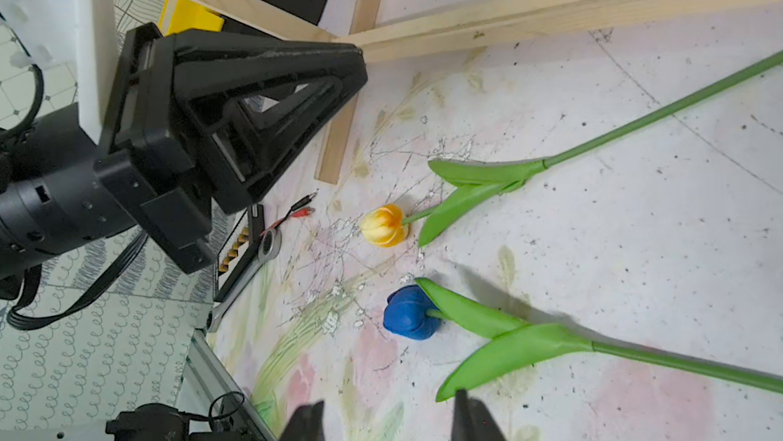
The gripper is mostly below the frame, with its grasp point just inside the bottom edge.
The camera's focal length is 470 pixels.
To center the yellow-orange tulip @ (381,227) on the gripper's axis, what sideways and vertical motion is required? left by 0.1 inches, down by 5.3 inches
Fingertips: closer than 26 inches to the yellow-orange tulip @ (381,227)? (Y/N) Y
